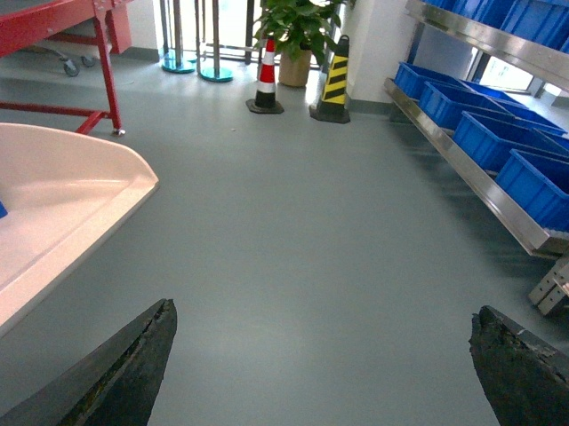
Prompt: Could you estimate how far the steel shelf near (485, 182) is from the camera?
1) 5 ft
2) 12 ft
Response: 1

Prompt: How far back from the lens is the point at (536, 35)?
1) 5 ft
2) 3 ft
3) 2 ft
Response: 1

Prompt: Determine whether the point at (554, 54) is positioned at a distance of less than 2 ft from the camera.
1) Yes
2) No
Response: 2

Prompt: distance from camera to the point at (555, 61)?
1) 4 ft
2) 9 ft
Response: 1

